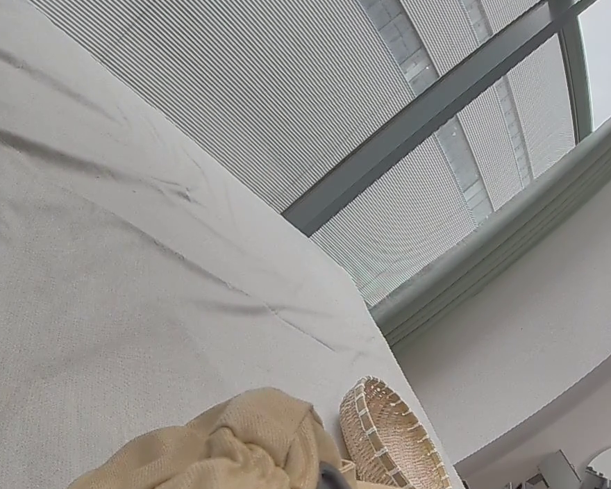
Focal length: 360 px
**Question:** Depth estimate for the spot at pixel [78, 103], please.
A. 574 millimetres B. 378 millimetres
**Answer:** A

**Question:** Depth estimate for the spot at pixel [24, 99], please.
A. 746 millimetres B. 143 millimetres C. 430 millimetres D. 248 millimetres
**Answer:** C

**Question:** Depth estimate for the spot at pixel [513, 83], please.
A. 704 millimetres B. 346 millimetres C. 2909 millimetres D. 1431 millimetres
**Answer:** D

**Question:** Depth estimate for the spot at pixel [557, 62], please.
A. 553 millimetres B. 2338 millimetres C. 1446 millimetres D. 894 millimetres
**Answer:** C

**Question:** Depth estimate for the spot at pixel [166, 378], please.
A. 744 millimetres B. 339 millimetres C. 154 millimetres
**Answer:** B

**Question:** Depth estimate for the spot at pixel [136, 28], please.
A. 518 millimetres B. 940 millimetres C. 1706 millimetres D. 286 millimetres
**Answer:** B

